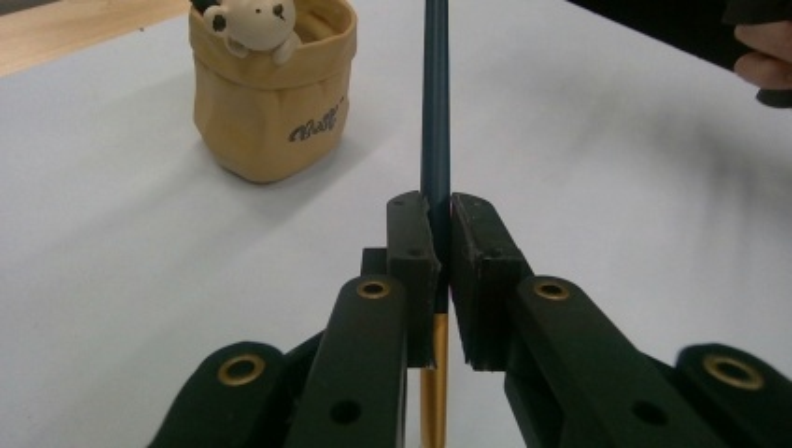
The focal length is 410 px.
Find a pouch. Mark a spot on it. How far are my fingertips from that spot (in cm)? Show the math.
Where the fingertips would meet: at (431, 230), depth ≈ 11.2 cm
Pouch: at (271, 103), depth ≈ 18.5 cm
Ahead = object depth − fingertip depth = 18.5 − 11.2 = 7.3 cm
Right of the fingertips ≈ -6.7 cm
Down from the fingertips ≈ -5.7 cm
Straight-line distance = √(ahead² + right² + down²) = √(7.3² + (-6.7)² + (-5.7)²) = 11.4 cm
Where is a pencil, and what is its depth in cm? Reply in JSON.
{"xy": [434, 103], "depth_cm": 10.8}
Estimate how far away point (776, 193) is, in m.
0.319
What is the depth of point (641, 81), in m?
0.394
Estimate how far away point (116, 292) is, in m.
0.172
